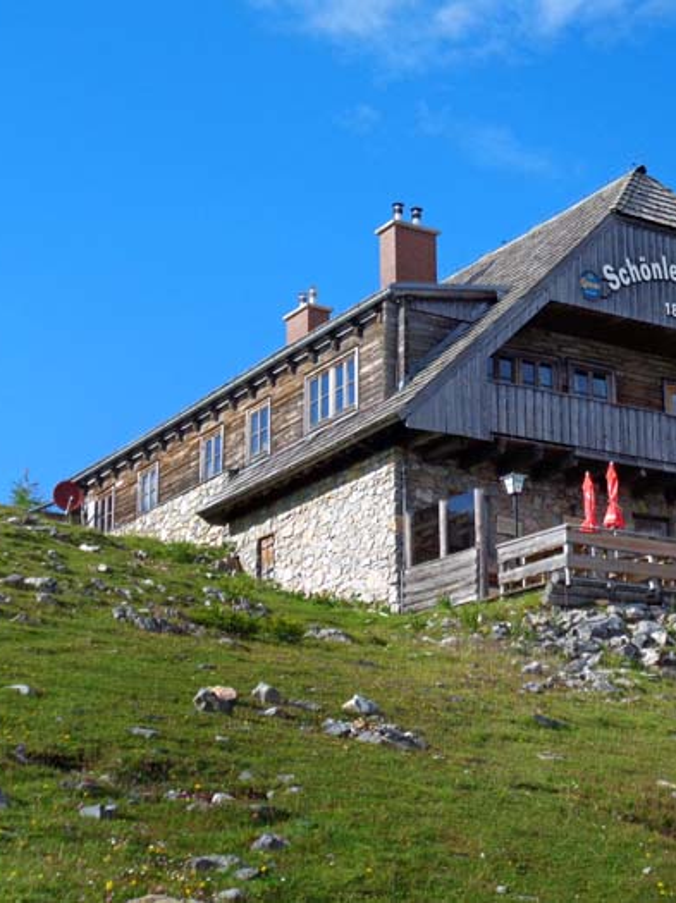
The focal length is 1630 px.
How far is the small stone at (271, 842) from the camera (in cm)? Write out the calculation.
Endpoints: (251, 845), (288, 843)
True span ≈ 30.4 cm
Span in pixels = √((288 − 251)² + (845 − 843)²) = 37 px
Distance from the camera = focal length × true span / span in pixels = 1630 × 30.4 / 37 = 1339.2 cm
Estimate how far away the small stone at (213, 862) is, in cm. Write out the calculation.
Endpoints: (189, 862), (238, 862)
True span ≈ 38.8 cm
Span in pixels = 238 − 189 = 49 px
Distance from the camera = focal length × true span / span in pixels = 1630 × 38.8 / 49 = 1290.7 cm
